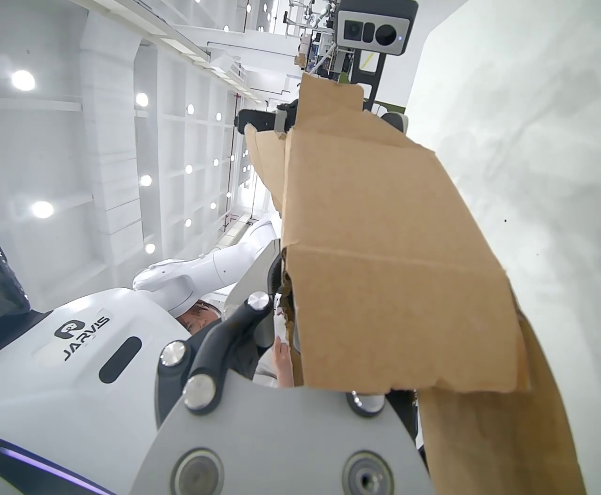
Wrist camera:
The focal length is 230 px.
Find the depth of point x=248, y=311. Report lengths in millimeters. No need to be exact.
80 mm

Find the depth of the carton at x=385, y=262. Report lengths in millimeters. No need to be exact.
65 mm

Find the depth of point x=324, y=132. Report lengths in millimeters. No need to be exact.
111 mm

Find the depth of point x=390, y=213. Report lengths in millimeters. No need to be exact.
77 mm

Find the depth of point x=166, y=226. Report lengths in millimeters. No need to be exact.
5064 mm

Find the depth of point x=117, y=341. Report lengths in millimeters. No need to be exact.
291 mm

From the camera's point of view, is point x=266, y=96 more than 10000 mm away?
no

